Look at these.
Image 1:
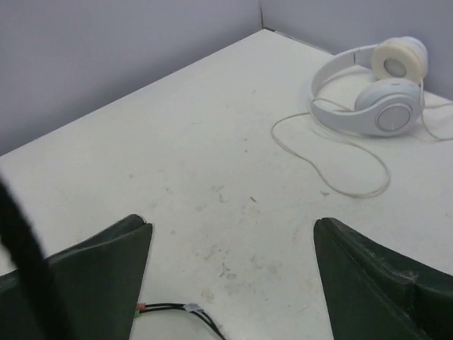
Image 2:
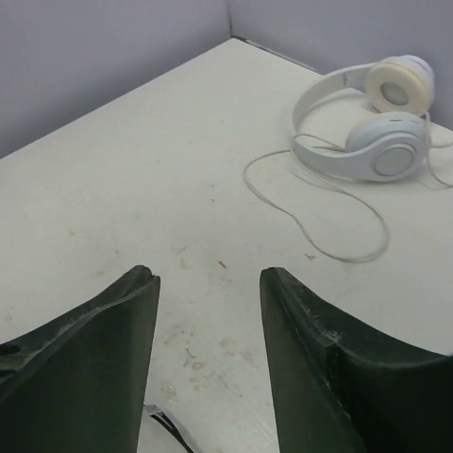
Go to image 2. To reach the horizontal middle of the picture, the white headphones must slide left.
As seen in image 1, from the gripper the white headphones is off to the right.
